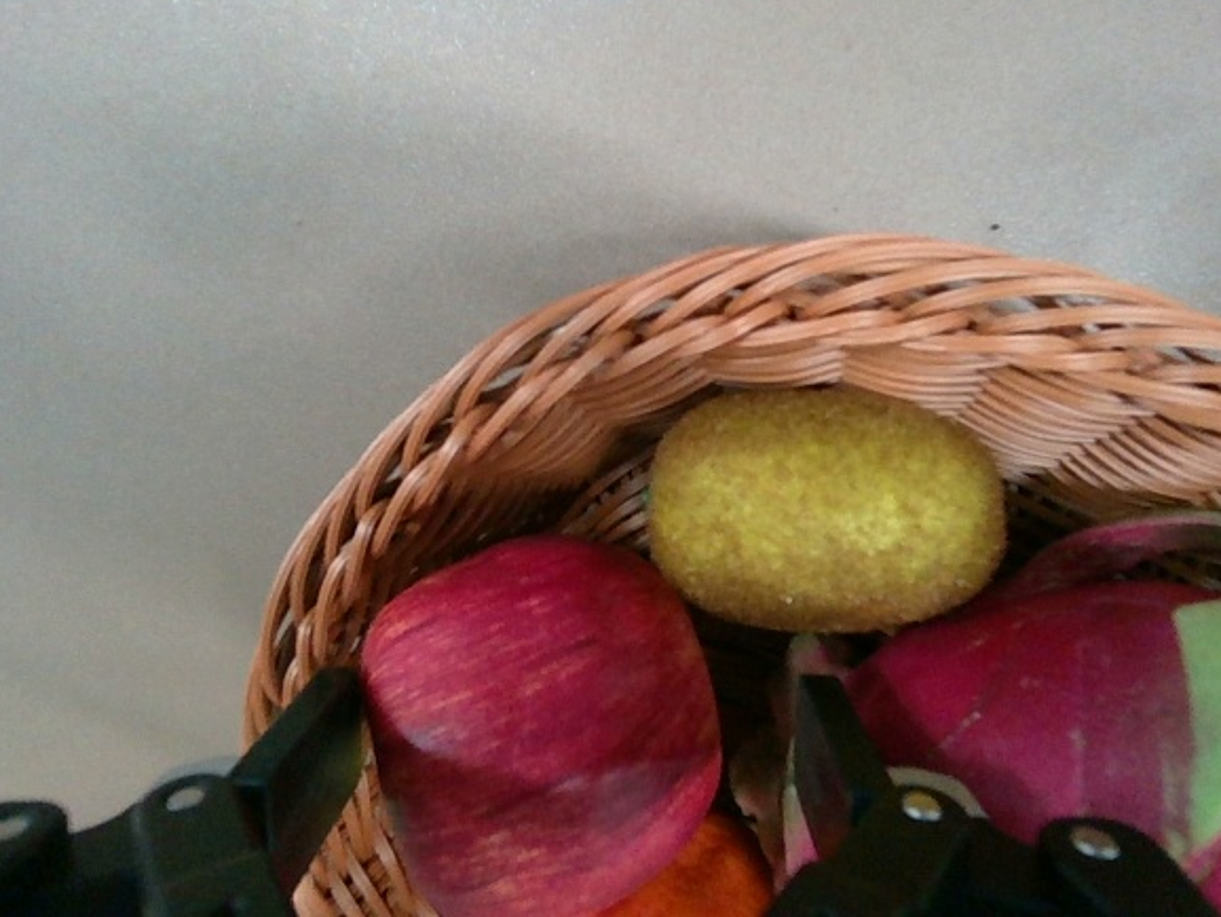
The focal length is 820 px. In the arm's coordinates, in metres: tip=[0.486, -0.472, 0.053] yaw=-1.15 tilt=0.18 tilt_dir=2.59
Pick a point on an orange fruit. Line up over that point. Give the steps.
Orange fruit: at (689, 884)
Where the gripper would land: (578, 728)
Gap right in the image: about 0.022 m
Gap up in the image: about -0.036 m
Image right, in the arm's axes = (cos(yaw), sin(yaw)) = (cos(-1.15), sin(-1.15)) = (0.408, -0.913)
Image up, in the arm's axes = (-sin(yaw), cos(yaw)) = (0.913, 0.408)
Move = gap right * image right + gap up * image up = 0.022 * (0.408, -0.913) + (-0.036) * (0.913, 0.408) = (-0.024, -0.035) m
Goal = tip + move = (0.486, -0.472) + (-0.024, -0.035) = (0.462, -0.507) m
Distance to move = sqrt((-0.024)^2 + (-0.035)^2) = 0.042 m
Lined up before the move (within 0.02 m)? 0.042 >= 0.02, so no
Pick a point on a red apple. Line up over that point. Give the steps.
Red apple: at (541, 719)
Where the gripper would land: (578, 728)
Gap right in the image: about 0.000 m
Gap up in the image: about 0.017 m
Image right, in the arm's axes = (cos(yaw), sin(yaw)) = (cos(-1.15), sin(-1.15)) = (0.408, -0.913)
Image up, in the arm's axes = (-sin(yaw), cos(yaw)) = (0.913, 0.408)
Move = gap right * image right + gap up * image up = 0.000 * (0.408, -0.913) + 0.017 * (0.913, 0.408) = (0.016, 0.007) m
Goal = tip + move = (0.486, -0.472) + (0.016, 0.007) = (0.502, -0.465) m
Distance to move = sqrt(0.016^2 + 0.007^2) = 0.017 m
Lined up before the move (within 0.02 m)? 0.017 < 0.02, so yes
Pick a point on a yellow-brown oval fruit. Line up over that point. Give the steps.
Yellow-brown oval fruit: at (829, 510)
Where the gripper would land: (578, 728)
Gap right in the image: about 0.047 m
Gap up in the image: about 0.049 m
Image right, in the arm's axes = (cos(yaw), sin(yaw)) = (cos(-1.15), sin(-1.15)) = (0.408, -0.913)
Image up, in the arm's axes = (-sin(yaw), cos(yaw)) = (0.913, 0.408)
Move = gap right * image right + gap up * image up = 0.047 * (0.408, -0.913) + 0.049 * (0.913, 0.408) = (0.064, -0.023) m
Goal = tip + move = (0.486, -0.472) + (0.064, -0.023) = (0.550, -0.495) m
Distance to move = sqrt(0.064^2 + (-0.023)^2) = 0.068 m
Lined up before the move (within 0.02 m)? 0.068 >= 0.02, so no
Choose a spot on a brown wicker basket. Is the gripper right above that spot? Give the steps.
Brown wicker basket: at (837, 305)
Where the gripper would land: (578, 728)
Gap right in the image: about 0.048 m
Gap up in the image: about 0.084 m
Image right, in the arm's axes = (cos(yaw), sin(yaw)) = (cos(-1.15), sin(-1.15)) = (0.408, -0.913)
Image up, in the arm's axes = (-sin(yaw), cos(yaw)) = (0.913, 0.408)
Move = gap right * image right + gap up * image up = 0.048 * (0.408, -0.913) + 0.084 * (0.913, 0.408) = (0.096, -0.010) m
Goal = tip + move = (0.486, -0.472) + (0.096, -0.010) = (0.582, -0.482) m
Distance to move = sqrt(0.096^2 + (-0.010)^2) = 0.097 m
Lined up (within 0.02 m)? 0.097 >= 0.02, so no
